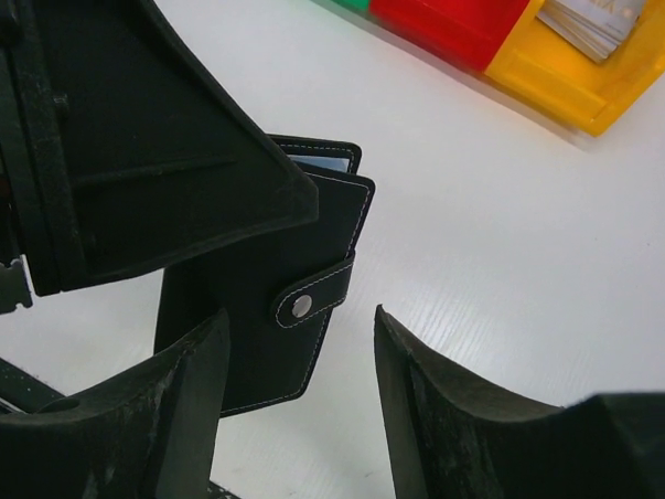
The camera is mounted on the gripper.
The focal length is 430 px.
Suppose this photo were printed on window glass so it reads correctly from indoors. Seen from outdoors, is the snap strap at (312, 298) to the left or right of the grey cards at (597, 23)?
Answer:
right
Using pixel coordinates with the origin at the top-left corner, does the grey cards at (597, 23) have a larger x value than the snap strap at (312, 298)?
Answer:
yes
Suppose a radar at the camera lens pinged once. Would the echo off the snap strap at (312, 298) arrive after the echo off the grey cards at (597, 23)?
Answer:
no
